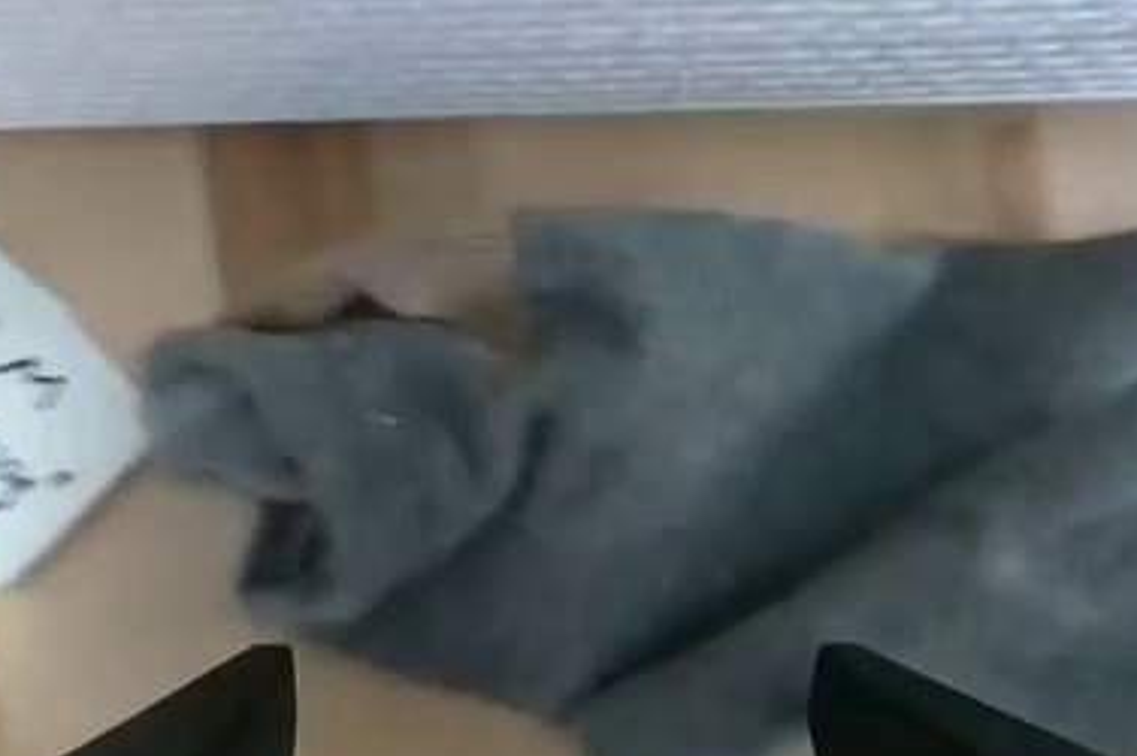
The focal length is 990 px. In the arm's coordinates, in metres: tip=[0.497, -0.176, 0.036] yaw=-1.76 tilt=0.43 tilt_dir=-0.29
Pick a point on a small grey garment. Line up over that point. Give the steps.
Small grey garment: at (778, 579)
Going straight down, the gripper lands at: (522, 671)
Gap right in the image ≈ 0.036 m
Gap up in the image ≈ 0.013 m
Image right, in the arm's axes = (cos(yaw), sin(yaw)) = (cos(-1.76), sin(-1.76)) = (-0.188, -0.982)
Image up, in the arm's axes = (-sin(yaw), cos(yaw)) = (0.982, -0.188)
Move = gap right × image right + gap up × image up = 0.036 × (-0.188, -0.982) + 0.013 × (0.982, -0.188) = (0.006, -0.038) m
New position = tip + move = (0.497, -0.176) + (0.006, -0.038) = (0.503, -0.214) m
Length of the move = √(0.006² + (-0.038)²) = 0.038 m
Lined up before the move (within 0.02 m)? 0.038 ≥ 0.02, so no
